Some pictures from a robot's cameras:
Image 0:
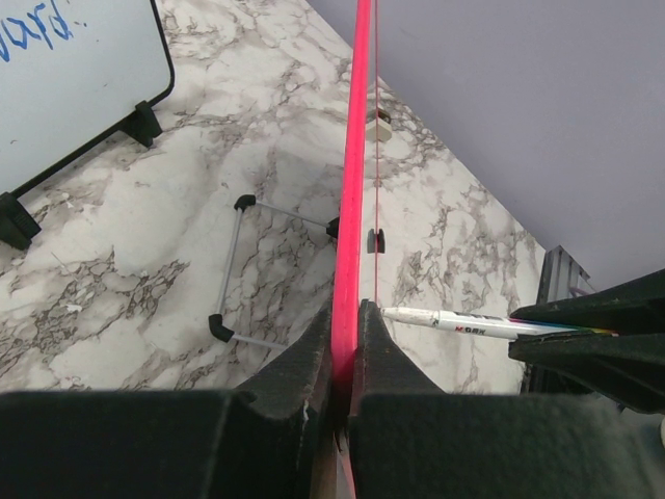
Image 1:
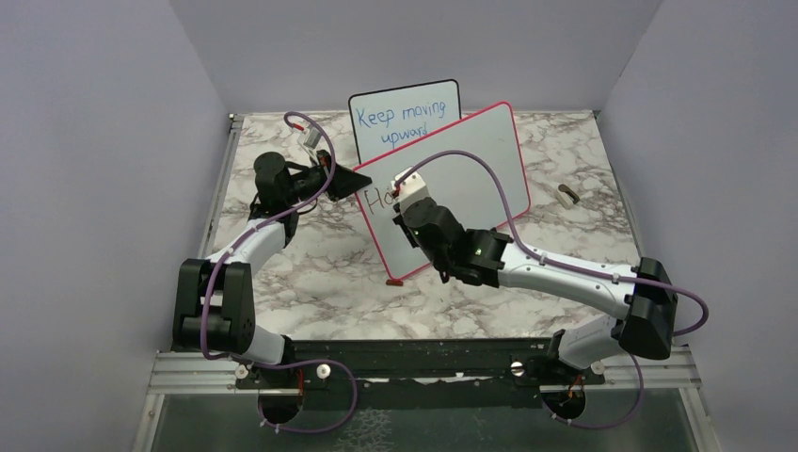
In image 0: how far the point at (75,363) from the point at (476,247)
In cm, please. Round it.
54
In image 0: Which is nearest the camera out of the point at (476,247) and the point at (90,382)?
point at (90,382)
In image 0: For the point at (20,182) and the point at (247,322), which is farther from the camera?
point at (247,322)
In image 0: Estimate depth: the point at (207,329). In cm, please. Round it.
37
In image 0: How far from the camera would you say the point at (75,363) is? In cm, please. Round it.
30
